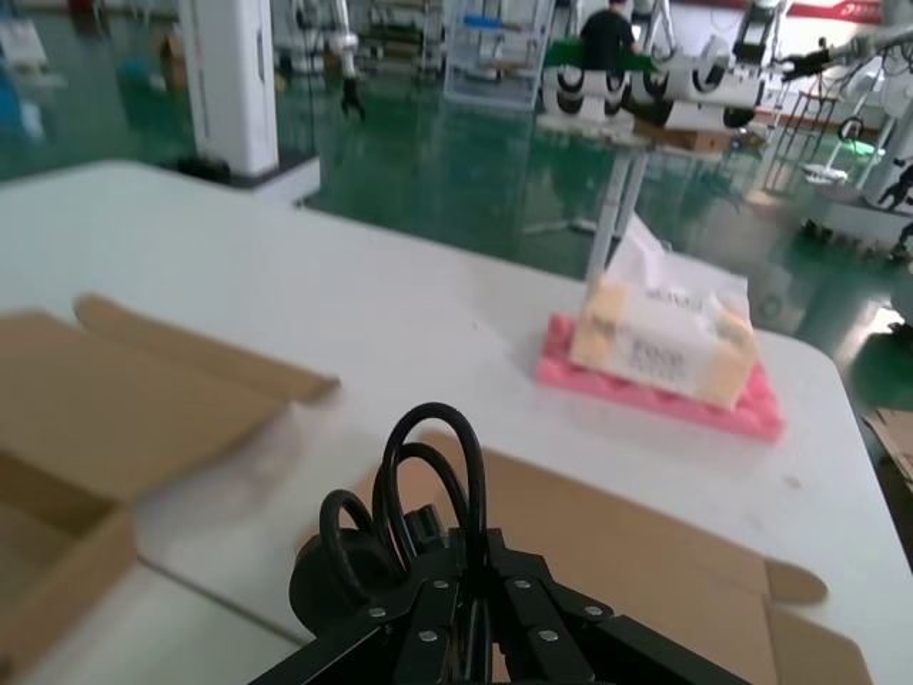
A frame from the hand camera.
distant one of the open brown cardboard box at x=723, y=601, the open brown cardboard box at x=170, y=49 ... the open brown cardboard box at x=170, y=49
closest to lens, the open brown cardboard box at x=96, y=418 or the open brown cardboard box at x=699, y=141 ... the open brown cardboard box at x=96, y=418
